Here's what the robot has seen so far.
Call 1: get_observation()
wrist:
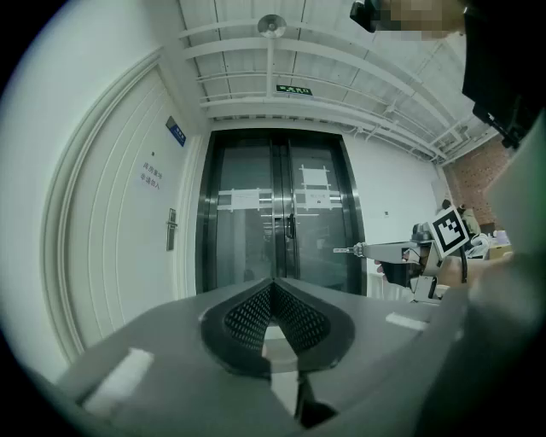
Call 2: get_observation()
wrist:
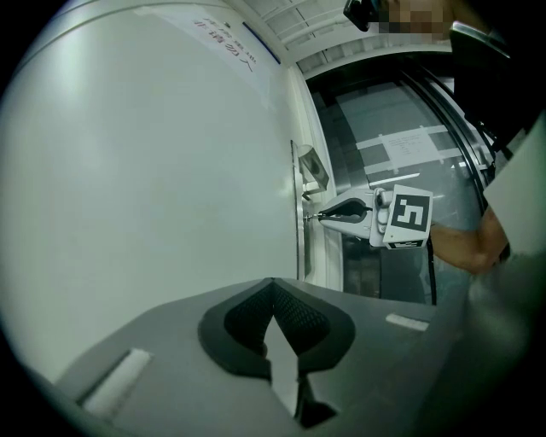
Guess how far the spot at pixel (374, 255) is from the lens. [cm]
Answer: 51 centimetres.
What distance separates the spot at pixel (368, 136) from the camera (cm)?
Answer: 60 centimetres.
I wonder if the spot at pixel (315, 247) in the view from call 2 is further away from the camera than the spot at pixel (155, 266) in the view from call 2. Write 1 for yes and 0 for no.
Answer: 1
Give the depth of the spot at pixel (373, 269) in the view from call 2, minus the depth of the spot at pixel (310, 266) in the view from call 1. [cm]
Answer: -78 centimetres.
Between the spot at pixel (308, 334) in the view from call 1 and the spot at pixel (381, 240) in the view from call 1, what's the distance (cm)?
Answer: 178 centimetres.
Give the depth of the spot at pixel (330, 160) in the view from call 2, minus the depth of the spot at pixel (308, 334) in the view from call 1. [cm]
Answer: 55 centimetres.
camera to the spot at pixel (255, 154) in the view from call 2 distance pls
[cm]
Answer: 17 centimetres.
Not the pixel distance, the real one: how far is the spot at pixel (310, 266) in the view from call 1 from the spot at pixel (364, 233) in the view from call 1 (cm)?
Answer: 73 centimetres.
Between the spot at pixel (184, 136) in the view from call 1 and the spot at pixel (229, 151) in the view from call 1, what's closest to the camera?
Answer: The spot at pixel (184, 136) in the view from call 1.
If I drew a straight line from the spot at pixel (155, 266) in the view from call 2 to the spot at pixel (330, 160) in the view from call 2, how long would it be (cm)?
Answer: 74 centimetres.
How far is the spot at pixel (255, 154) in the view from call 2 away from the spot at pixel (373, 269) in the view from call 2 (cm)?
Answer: 70 centimetres.
